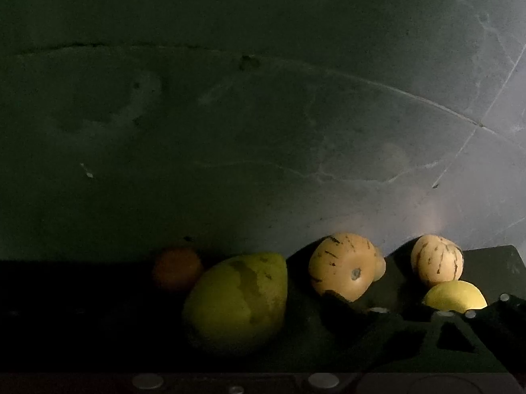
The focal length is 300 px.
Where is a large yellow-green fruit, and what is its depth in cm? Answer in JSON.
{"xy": [237, 303], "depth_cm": 13.0}
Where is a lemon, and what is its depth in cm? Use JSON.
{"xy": [455, 295], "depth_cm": 16.4}
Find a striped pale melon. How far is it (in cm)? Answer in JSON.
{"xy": [437, 259], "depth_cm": 19.2}
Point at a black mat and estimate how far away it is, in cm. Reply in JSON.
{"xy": [32, 307], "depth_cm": 14.9}
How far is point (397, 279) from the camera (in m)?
0.220
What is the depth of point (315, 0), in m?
0.074
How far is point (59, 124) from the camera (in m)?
0.096
